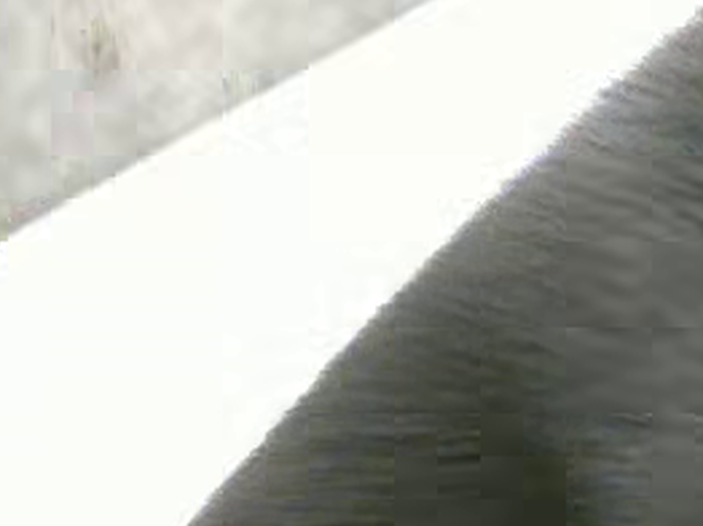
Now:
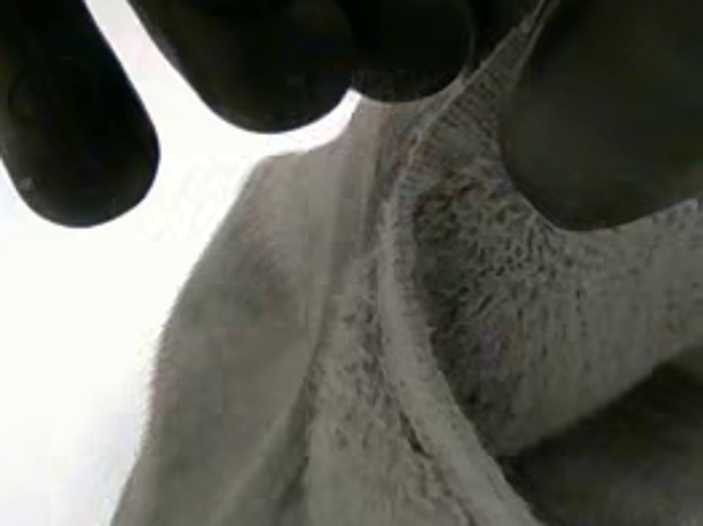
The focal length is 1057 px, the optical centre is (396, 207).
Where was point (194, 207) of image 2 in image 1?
out of view
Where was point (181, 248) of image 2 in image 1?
out of view
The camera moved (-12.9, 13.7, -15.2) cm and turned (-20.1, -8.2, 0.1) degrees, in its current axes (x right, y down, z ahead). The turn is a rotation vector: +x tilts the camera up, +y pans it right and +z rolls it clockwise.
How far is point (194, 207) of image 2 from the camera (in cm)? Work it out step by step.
Same point in image 1: out of view, so can't triangulate
Depth ≈ 43.5 cm
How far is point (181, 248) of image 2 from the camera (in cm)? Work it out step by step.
Same point in image 1: out of view, so can't triangulate
Depth ≈ 41.9 cm
